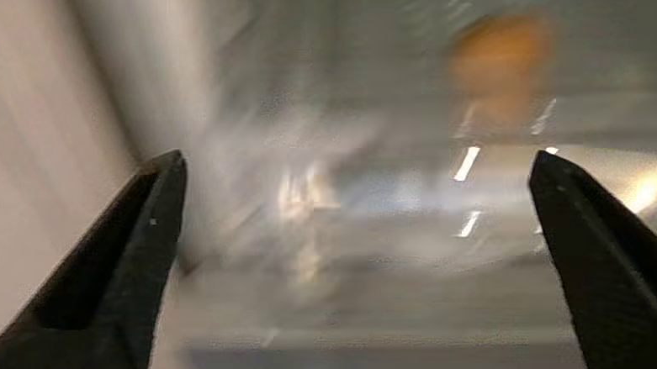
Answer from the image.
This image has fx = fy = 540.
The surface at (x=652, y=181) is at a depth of 14.4 inches.
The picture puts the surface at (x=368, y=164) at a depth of 14.6 inches.
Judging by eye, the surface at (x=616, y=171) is 14.5 inches from the camera.
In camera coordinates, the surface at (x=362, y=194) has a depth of 14.5 inches.
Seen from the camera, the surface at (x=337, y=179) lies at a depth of 14.5 inches.
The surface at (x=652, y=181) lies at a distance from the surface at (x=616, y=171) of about 0.9 inches.
